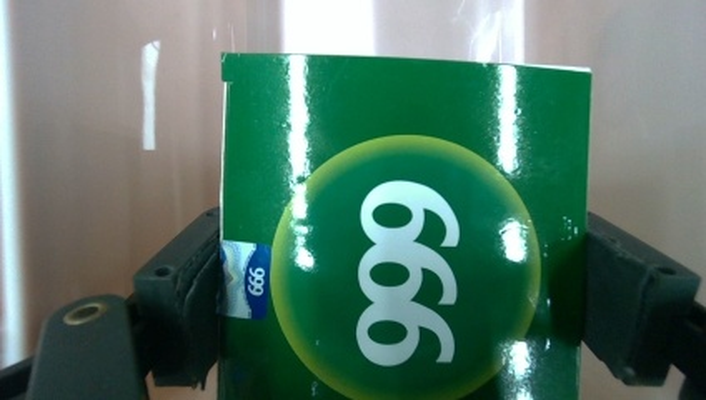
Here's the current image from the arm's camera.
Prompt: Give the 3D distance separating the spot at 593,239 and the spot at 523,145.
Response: ~1.0 inches.

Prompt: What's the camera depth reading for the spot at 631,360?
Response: ~2.7 inches.

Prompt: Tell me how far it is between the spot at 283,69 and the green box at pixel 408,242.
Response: ~1.7 inches.

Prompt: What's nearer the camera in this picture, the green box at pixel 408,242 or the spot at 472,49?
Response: The green box at pixel 408,242.

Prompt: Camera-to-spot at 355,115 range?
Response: ~2.9 inches.

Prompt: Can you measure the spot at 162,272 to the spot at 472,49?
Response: ~7.4 inches.

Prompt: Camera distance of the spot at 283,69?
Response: ~2.9 inches.

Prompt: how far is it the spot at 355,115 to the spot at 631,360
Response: ~2.8 inches.

